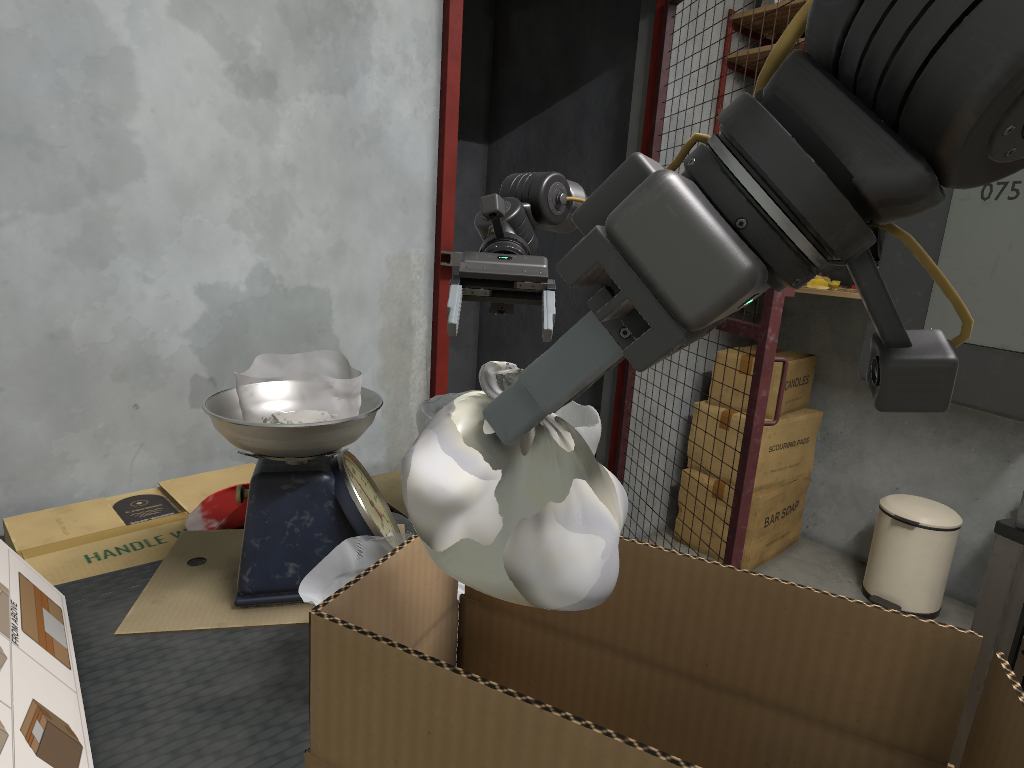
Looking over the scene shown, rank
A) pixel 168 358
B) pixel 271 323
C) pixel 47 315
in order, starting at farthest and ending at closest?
pixel 271 323, pixel 168 358, pixel 47 315

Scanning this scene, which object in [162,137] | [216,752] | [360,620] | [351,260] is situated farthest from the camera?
[351,260]

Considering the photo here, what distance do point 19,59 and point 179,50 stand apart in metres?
0.245

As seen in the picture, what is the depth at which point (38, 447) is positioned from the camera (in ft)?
3.502

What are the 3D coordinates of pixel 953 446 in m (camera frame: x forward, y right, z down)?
(2.268, 1.614, 0.228)

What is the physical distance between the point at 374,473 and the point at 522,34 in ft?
7.258

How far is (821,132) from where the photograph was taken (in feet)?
0.659

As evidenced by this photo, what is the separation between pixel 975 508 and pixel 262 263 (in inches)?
97.73

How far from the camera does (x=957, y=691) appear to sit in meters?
0.294

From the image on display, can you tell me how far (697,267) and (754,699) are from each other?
0.270 m

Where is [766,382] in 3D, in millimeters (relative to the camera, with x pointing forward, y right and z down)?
(1472, 604, -4)

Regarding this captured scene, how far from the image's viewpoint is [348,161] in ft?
4.581

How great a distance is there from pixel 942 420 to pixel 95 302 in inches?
103.29

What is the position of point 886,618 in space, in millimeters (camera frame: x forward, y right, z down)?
(302, 182, 114)

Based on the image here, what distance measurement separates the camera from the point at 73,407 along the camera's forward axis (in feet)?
3.590

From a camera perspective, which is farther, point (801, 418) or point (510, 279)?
point (801, 418)

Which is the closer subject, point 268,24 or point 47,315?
point 47,315

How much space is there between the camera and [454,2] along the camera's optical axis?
4.876ft

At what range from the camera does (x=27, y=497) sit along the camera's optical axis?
3.510ft

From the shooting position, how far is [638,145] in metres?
2.187

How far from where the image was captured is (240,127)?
3.968ft

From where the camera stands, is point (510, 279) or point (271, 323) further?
point (271, 323)

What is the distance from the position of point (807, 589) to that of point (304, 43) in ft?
4.502
